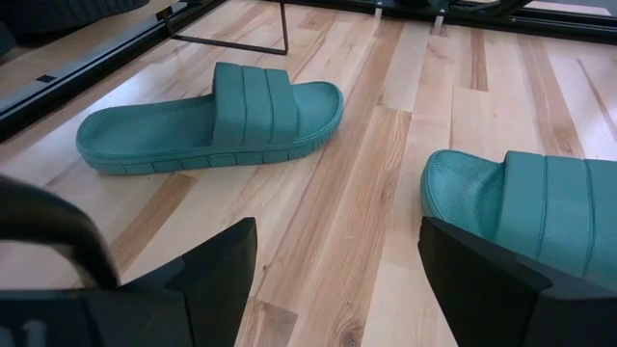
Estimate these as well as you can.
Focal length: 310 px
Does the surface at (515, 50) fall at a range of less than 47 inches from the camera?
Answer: yes
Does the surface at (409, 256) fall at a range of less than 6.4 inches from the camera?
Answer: no
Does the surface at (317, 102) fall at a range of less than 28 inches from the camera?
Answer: yes
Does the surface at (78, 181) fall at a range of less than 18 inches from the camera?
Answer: yes
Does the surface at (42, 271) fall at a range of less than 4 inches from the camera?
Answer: no
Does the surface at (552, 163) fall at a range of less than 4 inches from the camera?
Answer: no
